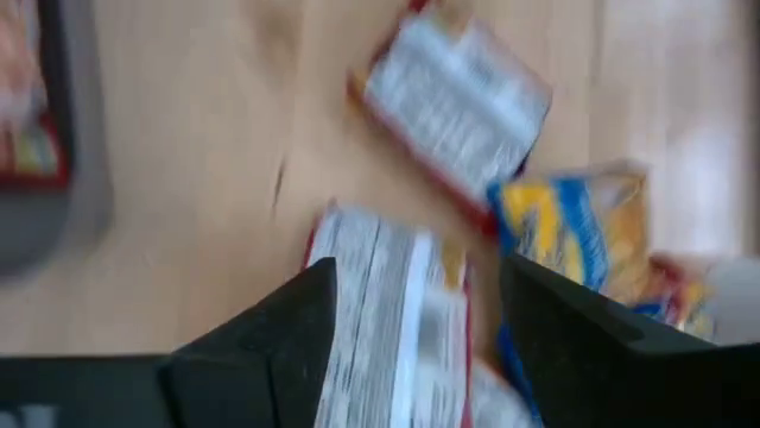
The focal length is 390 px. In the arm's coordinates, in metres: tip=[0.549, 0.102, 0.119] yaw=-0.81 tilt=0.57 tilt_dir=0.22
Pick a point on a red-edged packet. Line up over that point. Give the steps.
Red-edged packet: at (397, 378)
Spot straight below the gripper: (330, 271)
Gap right in the picture ≈ 0.024 m
Gap up in the picture ≈ -0.050 m
Picture right, in the arm's axes = (cos(yaw), sin(yaw)) = (cos(-0.81), sin(-0.81)) = (0.689, -0.724)
Picture up, in the arm's axes = (-sin(yaw), cos(yaw)) = (0.724, 0.689)
Move = gap right * picture right + gap up * picture up = 0.024 * (0.689, -0.724) + (-0.050) * (0.724, 0.689) = (-0.020, -0.052) m
Target = tip + move = (0.549, 0.102) + (-0.020, -0.052) = (0.529, 0.050) m
Length of the move = sqrt((-0.020)^2 + (-0.052)^2) = 0.056 m
Lined up before the move (within 0.02 m)? 0.056 >= 0.02, so no
